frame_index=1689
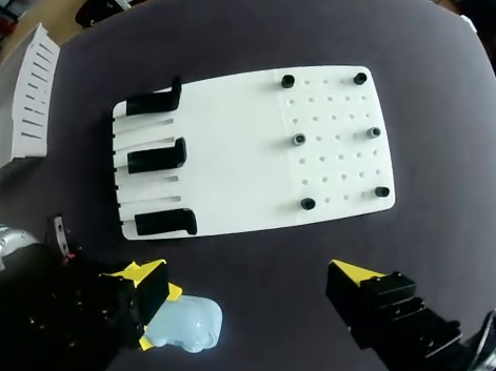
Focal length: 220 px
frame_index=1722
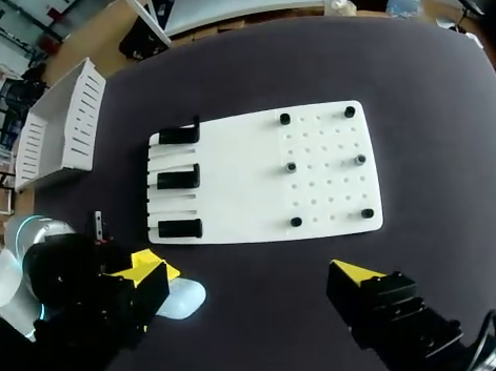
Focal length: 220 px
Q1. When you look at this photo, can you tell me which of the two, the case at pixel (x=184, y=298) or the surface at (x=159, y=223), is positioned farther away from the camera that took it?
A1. The surface at (x=159, y=223)

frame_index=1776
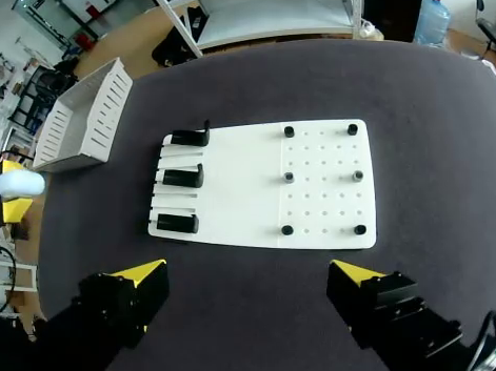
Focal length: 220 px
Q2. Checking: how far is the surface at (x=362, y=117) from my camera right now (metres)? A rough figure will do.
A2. 0.26 meters

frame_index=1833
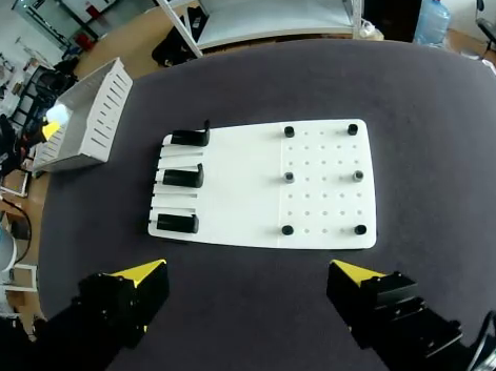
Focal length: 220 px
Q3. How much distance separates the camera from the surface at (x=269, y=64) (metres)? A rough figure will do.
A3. 0.33 meters

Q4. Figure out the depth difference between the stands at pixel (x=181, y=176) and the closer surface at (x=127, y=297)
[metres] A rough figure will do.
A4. 0.22 meters

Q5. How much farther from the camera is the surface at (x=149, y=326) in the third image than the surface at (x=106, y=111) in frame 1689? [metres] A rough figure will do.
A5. 0.04 meters

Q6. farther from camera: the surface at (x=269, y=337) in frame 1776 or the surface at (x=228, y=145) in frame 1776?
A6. The surface at (x=228, y=145) in frame 1776

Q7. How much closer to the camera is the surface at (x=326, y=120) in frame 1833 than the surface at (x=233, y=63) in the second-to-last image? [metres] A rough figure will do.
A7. 0.09 meters

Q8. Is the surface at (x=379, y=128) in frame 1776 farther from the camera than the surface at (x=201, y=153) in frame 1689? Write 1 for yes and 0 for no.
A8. 1

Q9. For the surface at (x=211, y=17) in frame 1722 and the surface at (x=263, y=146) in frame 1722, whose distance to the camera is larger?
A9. The surface at (x=211, y=17) in frame 1722

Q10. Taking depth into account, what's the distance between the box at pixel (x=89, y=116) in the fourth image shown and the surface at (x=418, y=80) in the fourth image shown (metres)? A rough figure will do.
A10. 0.57 meters

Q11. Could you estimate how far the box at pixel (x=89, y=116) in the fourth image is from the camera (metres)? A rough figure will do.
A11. 0.33 meters

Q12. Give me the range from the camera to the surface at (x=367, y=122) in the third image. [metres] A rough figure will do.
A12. 0.26 meters

